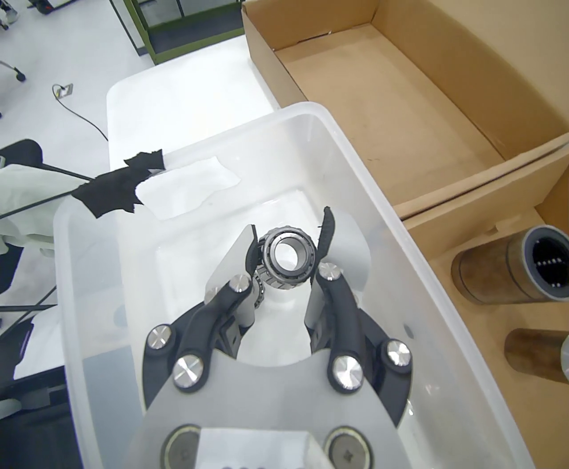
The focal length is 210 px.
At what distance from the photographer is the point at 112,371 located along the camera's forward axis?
0.12 metres

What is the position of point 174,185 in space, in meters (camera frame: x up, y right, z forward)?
(0.030, -0.078, 0.157)

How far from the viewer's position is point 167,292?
20.4cm

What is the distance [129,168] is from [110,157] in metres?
0.19

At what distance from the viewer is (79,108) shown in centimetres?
114.9

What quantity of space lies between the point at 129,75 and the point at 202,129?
1.49 meters

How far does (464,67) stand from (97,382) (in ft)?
1.40

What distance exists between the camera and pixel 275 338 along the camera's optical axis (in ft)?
0.60

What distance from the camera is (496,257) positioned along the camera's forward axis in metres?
0.14

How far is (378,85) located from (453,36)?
0.313ft

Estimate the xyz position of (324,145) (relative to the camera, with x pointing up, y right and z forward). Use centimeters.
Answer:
(5.7, 3.2, 15.0)

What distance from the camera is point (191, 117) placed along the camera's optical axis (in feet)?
0.91

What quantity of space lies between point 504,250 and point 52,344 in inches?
28.87

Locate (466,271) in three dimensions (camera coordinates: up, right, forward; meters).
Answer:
(-0.038, 0.157, 0.169)

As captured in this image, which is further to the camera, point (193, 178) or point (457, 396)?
point (193, 178)

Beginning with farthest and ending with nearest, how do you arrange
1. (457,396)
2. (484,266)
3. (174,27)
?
(174,27) → (484,266) → (457,396)

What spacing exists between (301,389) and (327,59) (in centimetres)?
36.5

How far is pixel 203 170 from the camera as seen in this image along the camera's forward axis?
15.5cm

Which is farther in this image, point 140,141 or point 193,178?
point 140,141

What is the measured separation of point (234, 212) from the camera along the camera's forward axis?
8.87 inches

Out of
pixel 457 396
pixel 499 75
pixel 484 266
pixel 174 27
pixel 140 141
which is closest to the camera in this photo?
pixel 457 396

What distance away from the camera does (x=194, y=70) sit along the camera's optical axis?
30.8cm

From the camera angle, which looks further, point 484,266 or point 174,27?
point 174,27
